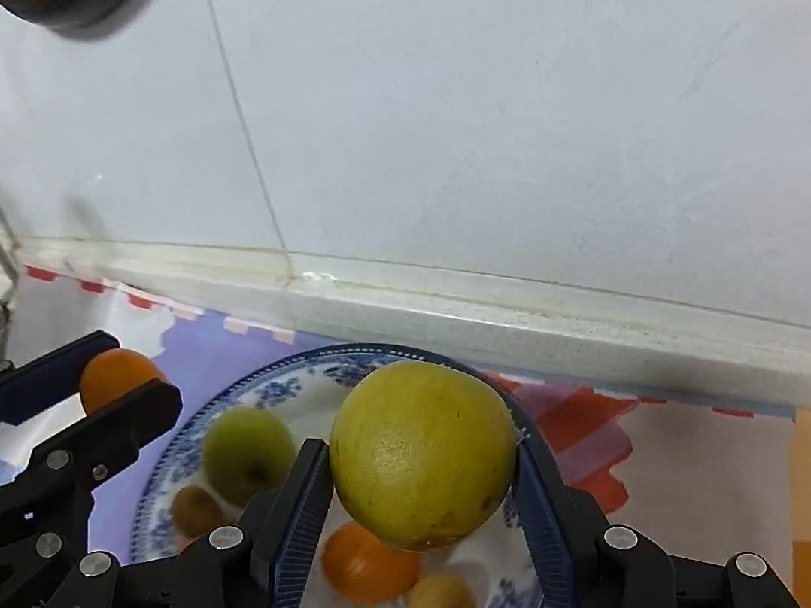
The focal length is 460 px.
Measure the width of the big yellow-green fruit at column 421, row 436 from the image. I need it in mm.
46 mm

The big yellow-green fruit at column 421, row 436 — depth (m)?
0.103 m

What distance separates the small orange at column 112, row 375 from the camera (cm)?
12.9 cm

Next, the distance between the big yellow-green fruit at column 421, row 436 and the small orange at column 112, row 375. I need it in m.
0.107 m

